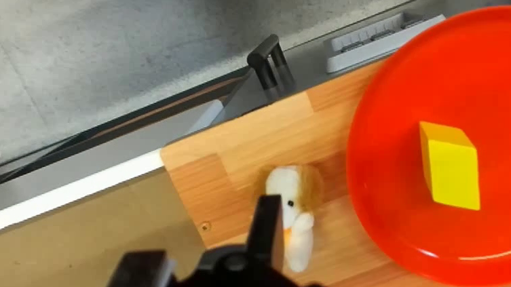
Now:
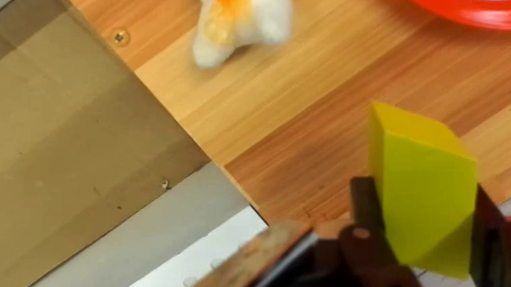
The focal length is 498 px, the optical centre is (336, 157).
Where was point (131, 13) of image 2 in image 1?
[216, 215]
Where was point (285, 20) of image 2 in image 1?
[306, 256]
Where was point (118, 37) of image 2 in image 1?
[204, 227]
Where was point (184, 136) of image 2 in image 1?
hidden
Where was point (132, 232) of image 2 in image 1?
out of view
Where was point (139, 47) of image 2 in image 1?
[214, 234]
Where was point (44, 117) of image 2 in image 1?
[131, 230]
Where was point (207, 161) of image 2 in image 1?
hidden
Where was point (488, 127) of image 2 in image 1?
out of view
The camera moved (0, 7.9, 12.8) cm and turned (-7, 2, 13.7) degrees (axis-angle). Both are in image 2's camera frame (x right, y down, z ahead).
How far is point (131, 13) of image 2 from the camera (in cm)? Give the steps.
Same point in image 1: (216, 215)
Lens distortion: small
With the camera's turn undone = (216, 215) rotated by (7, -2, -13.7) degrees = (209, 183)
Disparity in y = 183 - 13 = 170 px
Pixels from centre = 183 - 157 = 26 px
Depth = (focal length × move down - pixels from centre × move ahead) / disparity = (498 × 7.9 - 26 × 12.8) / 170 = (3934.2 - 332.8) / 170 = 3601.4 / 170 = 21.2 cm
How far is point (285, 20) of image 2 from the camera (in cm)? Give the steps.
Same point in image 1: (306, 256)
Lens distortion: small
With the camera's turn undone = (306, 256) rotated by (7, -2, -13.7) degrees = (306, 201)
Disparity in y = 201 - 20 = 181 px
Pixels from centre = 201 - 157 = 44 px
Depth = (focal length × move down - pixels from centre × move ahead) / disparity = (498 × 7.9 - 44 × 12.8) / 181 = (3934.2 - 563.2) / 181 = 3371 / 181 = 18.6 cm
